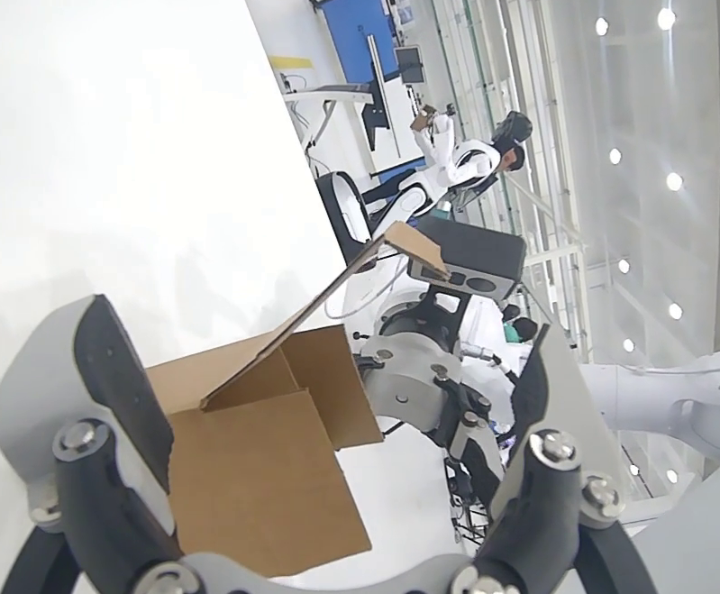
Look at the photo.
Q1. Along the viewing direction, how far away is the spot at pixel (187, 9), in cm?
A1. 40.6 cm

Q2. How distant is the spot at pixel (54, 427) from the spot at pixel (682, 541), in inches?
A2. 20.5 in

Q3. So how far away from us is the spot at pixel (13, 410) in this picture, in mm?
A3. 78 mm

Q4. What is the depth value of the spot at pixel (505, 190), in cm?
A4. 638.9 cm

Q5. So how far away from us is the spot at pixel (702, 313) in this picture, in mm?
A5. 5834 mm

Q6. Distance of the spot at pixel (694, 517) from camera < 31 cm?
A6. no

